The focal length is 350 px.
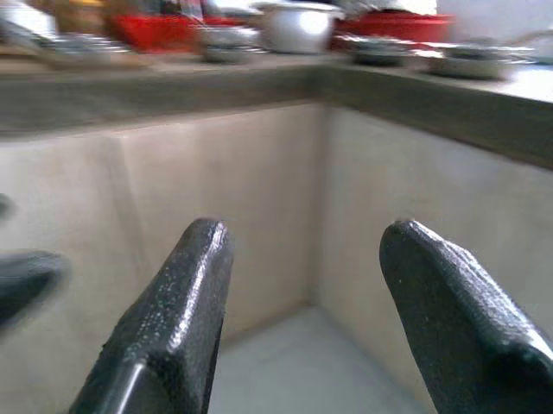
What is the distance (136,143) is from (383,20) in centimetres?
74.2

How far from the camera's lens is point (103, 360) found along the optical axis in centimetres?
5.5

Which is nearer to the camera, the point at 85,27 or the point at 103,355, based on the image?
the point at 103,355

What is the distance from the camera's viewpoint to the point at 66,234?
26.20 inches

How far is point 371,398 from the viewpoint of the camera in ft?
2.928

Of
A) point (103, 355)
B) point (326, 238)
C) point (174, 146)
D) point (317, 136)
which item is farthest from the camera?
point (326, 238)

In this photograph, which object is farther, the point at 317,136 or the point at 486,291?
the point at 317,136

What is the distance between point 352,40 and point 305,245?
1.819ft

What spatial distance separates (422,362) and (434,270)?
0.022 m

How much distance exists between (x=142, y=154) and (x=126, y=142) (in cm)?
3.6

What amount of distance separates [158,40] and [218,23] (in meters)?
0.173

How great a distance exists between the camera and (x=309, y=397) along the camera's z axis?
2.941 ft

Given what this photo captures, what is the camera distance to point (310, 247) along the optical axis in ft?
3.451

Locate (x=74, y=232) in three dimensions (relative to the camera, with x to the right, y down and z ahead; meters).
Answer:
(-0.382, 0.054, 0.671)

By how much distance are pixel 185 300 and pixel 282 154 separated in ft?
2.618

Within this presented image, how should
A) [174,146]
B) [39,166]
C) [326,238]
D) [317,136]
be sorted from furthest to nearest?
[326,238] → [317,136] → [174,146] → [39,166]

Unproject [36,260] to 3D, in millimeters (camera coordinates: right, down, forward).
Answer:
(-111, 26, 164)

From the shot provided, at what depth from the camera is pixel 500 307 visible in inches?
2.45

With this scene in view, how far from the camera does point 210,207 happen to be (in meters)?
0.806

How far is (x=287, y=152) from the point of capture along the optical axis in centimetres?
85.3

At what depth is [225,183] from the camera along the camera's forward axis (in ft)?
2.620

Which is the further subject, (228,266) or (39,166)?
(39,166)

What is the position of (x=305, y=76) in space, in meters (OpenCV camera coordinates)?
(0.070, -0.291, 0.799)
